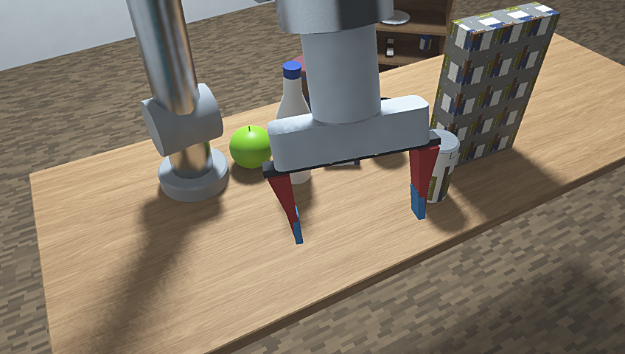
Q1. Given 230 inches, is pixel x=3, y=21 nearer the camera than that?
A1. Yes.

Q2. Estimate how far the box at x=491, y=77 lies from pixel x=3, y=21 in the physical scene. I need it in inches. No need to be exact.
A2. 126

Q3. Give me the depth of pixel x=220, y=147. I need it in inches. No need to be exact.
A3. 38

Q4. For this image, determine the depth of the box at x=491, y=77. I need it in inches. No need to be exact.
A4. 31

